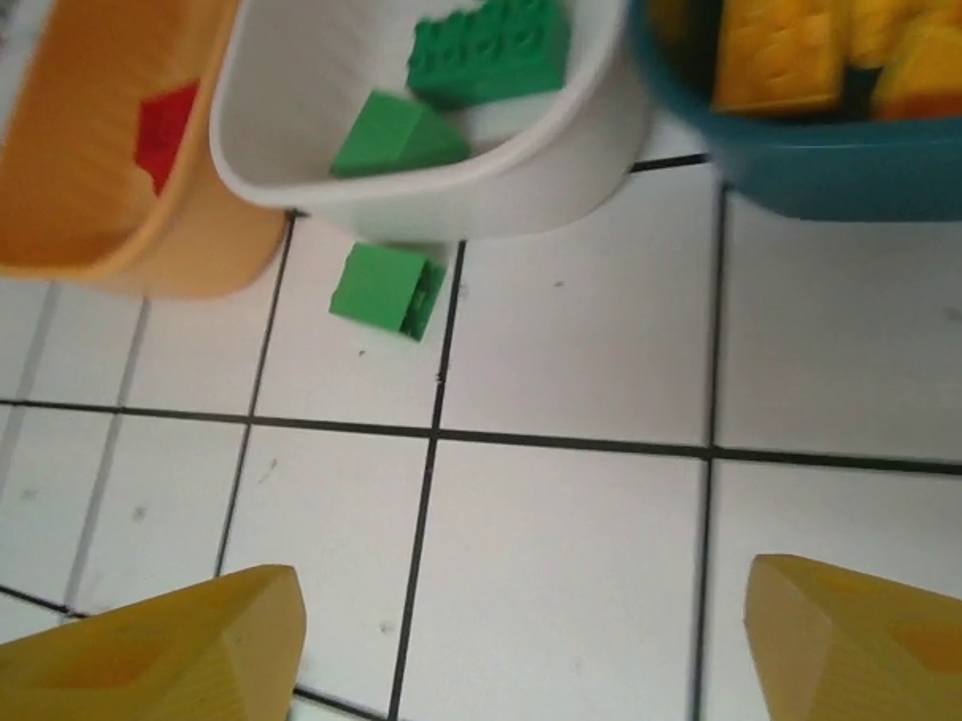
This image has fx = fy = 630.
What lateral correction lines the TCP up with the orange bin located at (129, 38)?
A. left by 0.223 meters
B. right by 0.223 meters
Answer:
A
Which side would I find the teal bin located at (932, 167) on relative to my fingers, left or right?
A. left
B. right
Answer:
B
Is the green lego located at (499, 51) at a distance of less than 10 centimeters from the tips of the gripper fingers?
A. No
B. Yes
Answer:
A
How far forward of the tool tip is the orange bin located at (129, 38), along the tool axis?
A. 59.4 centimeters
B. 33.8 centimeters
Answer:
B
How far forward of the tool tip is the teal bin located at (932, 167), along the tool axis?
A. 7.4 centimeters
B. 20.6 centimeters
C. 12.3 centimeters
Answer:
A
